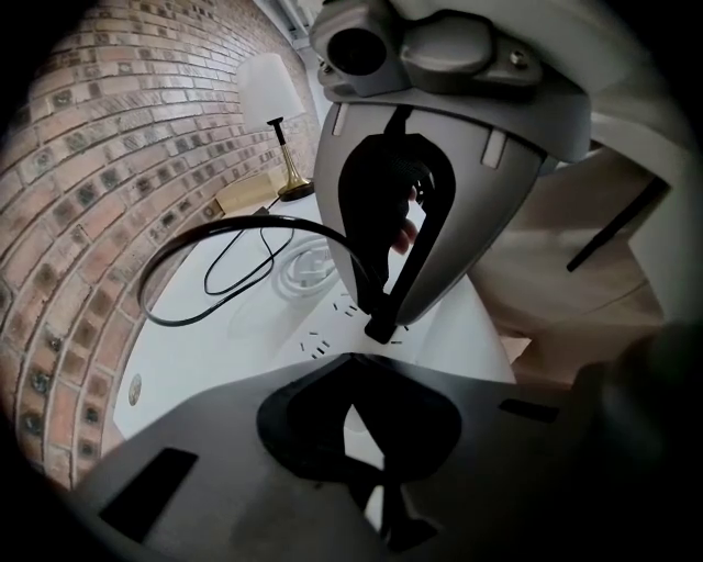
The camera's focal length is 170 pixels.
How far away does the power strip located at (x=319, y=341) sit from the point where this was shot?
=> About 0.121 m
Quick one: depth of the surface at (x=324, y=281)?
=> About 0.163 m
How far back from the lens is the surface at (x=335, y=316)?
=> About 0.134 m
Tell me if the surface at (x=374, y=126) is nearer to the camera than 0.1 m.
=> Yep
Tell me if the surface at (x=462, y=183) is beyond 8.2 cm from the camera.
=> Nope
